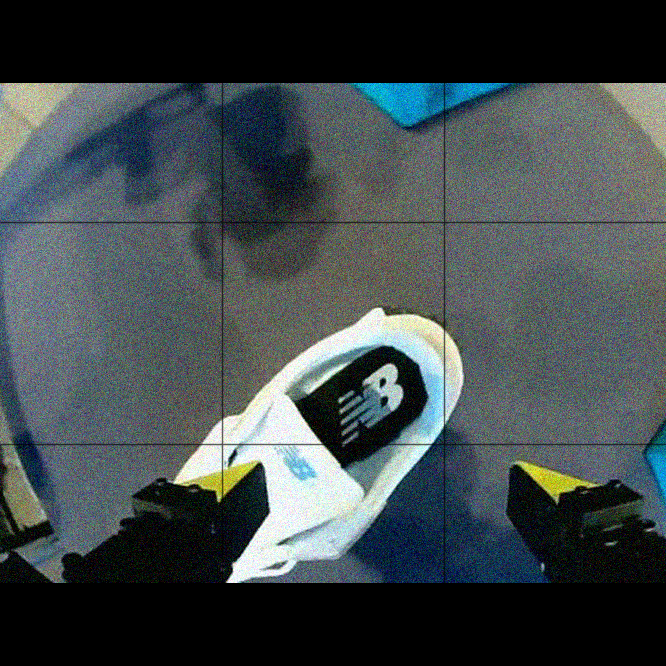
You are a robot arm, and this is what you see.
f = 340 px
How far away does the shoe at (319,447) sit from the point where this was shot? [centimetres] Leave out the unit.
16.0
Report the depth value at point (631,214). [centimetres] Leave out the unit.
24.9
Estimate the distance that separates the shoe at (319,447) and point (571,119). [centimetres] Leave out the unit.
43.1
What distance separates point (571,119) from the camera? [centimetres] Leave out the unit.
26.8
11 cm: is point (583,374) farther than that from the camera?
yes
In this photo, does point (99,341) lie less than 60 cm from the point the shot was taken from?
yes
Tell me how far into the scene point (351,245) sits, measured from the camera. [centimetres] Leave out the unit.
27.5
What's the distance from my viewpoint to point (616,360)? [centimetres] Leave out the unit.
23.7
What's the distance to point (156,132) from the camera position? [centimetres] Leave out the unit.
32.3
